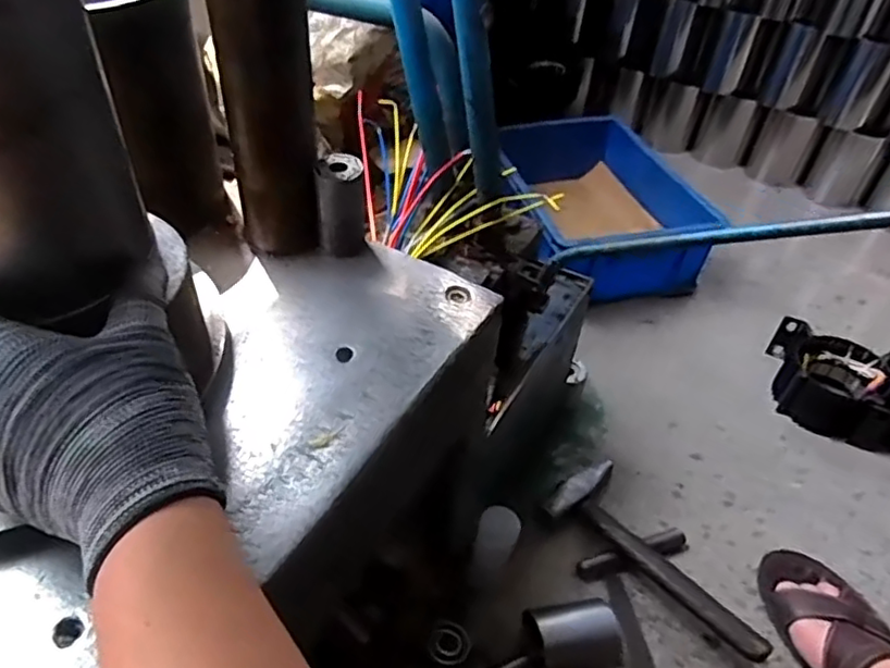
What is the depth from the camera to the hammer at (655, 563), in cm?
79.8
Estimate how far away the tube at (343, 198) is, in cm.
52.0
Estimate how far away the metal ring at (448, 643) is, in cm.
73.8
